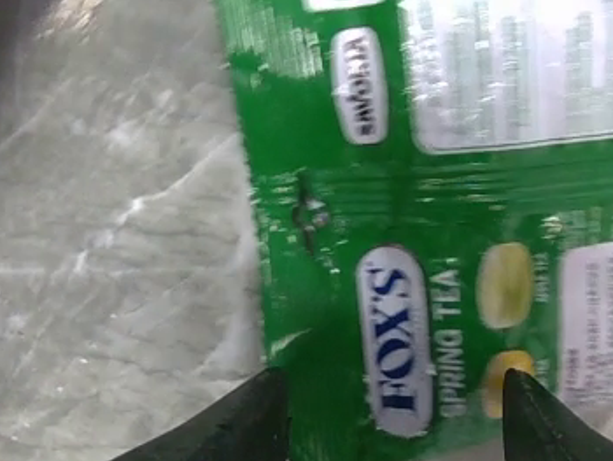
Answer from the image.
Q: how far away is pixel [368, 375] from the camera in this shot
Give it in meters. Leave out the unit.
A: 0.149
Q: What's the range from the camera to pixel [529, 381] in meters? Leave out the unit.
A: 0.127
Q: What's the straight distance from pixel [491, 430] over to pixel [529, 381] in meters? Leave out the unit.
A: 0.027
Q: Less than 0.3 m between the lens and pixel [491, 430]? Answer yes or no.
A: yes
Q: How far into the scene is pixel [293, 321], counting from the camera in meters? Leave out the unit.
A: 0.153
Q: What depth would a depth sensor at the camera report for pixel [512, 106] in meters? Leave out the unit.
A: 0.133
